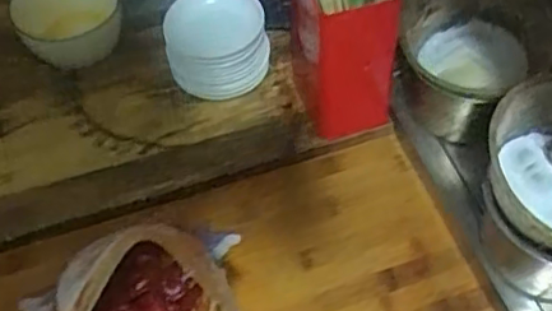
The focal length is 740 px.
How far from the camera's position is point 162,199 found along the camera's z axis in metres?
0.690

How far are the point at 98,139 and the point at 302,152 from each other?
193 mm

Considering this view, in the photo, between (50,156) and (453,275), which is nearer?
(453,275)

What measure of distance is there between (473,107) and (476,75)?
0.029 m

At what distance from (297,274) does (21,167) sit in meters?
0.279

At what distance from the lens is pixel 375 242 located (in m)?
0.659

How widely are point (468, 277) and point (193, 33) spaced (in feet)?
1.128

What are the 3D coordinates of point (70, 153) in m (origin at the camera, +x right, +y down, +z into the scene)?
(-0.189, -0.002, 0.713)

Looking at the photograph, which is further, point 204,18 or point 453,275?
point 204,18

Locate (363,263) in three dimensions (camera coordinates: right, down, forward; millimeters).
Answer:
(77, 94, 650)

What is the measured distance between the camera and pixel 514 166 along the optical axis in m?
0.586

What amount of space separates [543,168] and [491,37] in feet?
0.562

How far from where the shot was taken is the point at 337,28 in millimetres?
592

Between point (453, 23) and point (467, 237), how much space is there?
20.4 cm

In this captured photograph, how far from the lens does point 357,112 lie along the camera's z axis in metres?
0.697

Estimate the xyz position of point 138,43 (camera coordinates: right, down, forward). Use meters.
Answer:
(-0.153, -0.125, 0.843)

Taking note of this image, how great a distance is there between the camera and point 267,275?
65.1 cm

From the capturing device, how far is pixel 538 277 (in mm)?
581

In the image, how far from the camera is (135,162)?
70.7 centimetres

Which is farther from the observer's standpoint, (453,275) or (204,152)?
(204,152)

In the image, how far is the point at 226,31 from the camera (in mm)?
709
